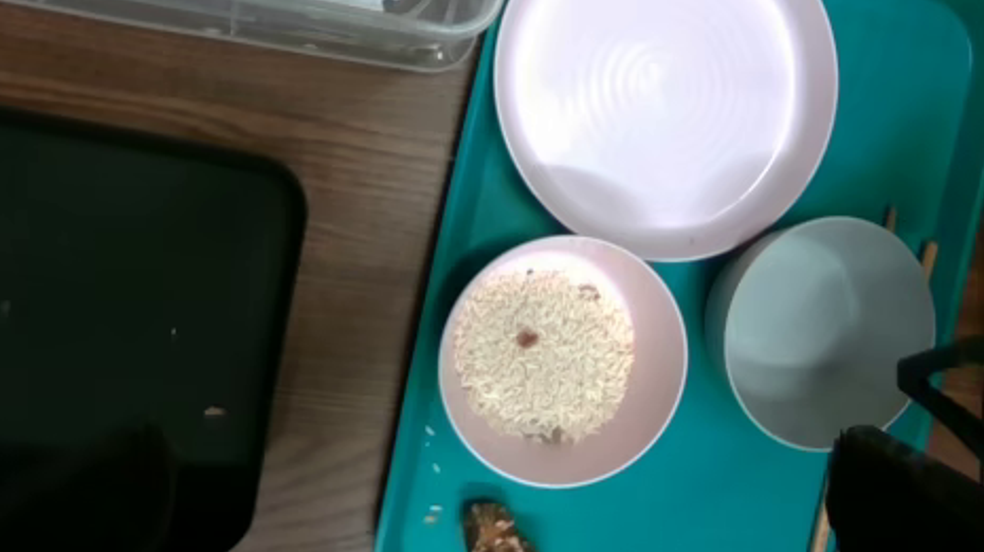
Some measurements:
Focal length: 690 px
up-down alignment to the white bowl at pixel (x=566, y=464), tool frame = 7.5 inches down
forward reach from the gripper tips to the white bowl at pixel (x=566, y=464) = 7.1 inches
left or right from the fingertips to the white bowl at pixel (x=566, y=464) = right
